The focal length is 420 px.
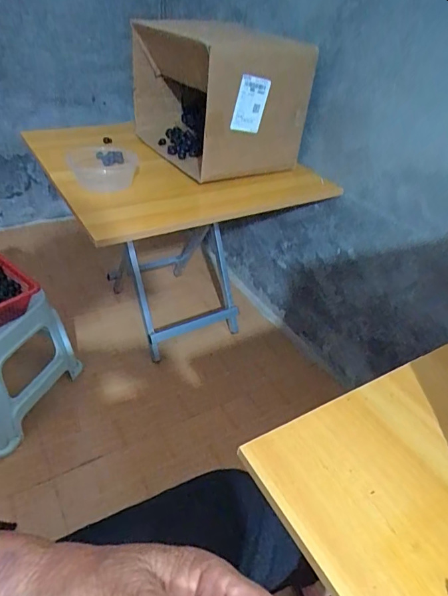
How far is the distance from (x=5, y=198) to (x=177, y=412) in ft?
3.370

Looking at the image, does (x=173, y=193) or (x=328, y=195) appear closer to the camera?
(x=173, y=193)

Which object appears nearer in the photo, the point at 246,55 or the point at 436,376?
the point at 436,376

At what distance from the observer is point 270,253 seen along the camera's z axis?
4.371 feet

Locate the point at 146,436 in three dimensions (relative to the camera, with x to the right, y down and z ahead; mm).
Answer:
(-190, 341, 1040)

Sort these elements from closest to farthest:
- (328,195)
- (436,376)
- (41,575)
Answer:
(41,575)
(436,376)
(328,195)

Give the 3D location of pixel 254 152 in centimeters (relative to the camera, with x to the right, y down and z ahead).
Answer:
(7.1, -34.1, 99.2)

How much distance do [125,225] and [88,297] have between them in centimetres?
68.0

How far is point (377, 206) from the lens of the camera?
3.154 feet

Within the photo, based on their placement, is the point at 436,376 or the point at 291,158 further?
the point at 291,158

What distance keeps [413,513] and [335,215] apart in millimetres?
809

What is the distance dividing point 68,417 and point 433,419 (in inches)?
33.01

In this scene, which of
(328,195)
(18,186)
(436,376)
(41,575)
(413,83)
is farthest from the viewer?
(18,186)

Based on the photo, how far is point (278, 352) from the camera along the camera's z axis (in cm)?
125.4

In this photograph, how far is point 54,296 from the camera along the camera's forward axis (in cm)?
138.3

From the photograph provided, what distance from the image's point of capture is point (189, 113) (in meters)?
1.194

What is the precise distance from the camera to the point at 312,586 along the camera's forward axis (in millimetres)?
725

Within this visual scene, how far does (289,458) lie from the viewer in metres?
0.434

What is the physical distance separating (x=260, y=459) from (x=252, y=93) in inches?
30.11

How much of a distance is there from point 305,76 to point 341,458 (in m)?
0.859

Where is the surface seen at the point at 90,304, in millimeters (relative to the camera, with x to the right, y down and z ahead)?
(-432, 23, 1371)

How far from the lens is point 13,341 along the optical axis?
863 mm

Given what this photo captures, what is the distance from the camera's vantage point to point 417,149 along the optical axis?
0.840m
